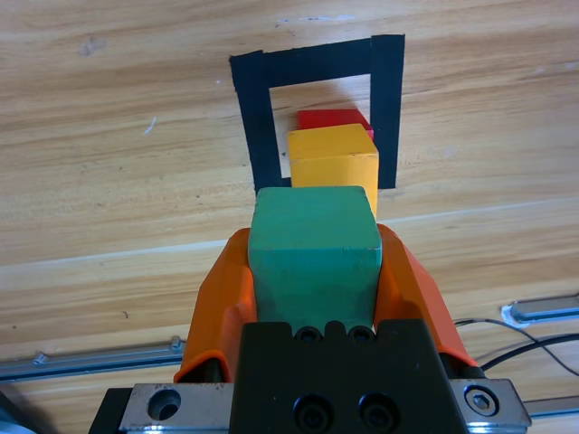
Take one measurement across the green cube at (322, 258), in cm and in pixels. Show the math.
Actual size ≈ 4.0 cm
Edges: (249, 260), (382, 258)
Apparent size = √((382 - 249)² + (260 - 258)²) = 133 px
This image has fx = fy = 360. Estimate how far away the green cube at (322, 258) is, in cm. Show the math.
Depth = focal length · actual size / apparent size = 360 · 4.0 / 133 = 10.8 cm
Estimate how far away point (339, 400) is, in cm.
6.2
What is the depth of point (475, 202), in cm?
27.1
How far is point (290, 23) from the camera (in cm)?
19.8
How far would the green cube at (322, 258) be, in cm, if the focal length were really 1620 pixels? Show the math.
Depth = focal length · actual size / apparent size = 1620 · 4.0 / 133 = 48.7 cm
